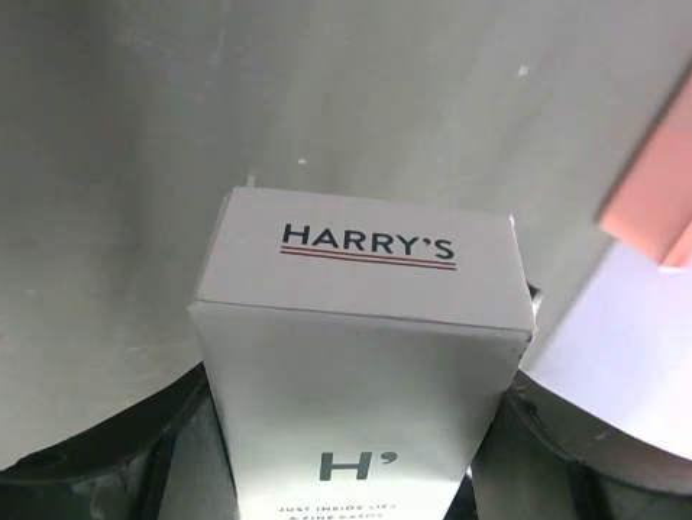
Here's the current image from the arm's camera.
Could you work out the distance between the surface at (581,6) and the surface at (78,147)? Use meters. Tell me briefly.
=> I get 0.282 metres.
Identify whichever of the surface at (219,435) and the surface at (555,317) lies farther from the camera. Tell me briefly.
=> The surface at (555,317) lies farther out.
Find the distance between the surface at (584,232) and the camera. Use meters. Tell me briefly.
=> Close to 0.603 metres.
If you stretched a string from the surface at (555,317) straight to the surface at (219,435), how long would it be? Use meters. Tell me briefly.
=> Estimated: 0.702 metres.
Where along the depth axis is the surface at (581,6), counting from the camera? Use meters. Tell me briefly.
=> Roughly 0.315 metres from the viewpoint.
